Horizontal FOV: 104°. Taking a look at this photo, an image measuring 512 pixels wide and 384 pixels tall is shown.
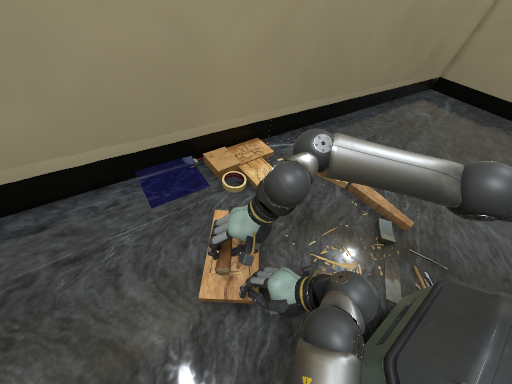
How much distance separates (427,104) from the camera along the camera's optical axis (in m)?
1.63

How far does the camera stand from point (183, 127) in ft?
2.33

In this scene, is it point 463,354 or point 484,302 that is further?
point 484,302

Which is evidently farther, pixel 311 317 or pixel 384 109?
pixel 384 109

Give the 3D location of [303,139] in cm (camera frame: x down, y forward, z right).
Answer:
(-8.5, 32.4, 7.7)

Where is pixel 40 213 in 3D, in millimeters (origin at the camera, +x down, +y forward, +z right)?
(64, 591, -640)

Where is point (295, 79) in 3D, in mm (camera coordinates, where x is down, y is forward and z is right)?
(-488, 864, 171)

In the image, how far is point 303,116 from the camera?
1064 mm

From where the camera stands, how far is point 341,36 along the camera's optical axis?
85.2 centimetres

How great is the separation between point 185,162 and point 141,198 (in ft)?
0.71

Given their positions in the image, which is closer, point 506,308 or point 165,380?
point 506,308

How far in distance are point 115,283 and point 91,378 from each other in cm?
17.5

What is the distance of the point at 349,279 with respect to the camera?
11.87 inches

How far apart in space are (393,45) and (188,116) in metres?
1.22

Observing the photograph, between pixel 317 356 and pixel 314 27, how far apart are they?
3.182 feet

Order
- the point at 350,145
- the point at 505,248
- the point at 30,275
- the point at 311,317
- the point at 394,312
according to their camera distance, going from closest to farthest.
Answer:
the point at 311,317 → the point at 350,145 → the point at 394,312 → the point at 30,275 → the point at 505,248

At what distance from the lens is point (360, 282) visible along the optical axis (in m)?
0.30

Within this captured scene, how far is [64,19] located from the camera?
40.3cm

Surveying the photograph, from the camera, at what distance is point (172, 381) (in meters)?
0.39

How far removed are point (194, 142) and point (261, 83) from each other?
348 mm

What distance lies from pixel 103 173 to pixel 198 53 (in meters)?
0.48

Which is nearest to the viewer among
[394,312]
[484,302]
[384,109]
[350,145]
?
[350,145]

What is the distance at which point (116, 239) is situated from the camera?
56.7cm
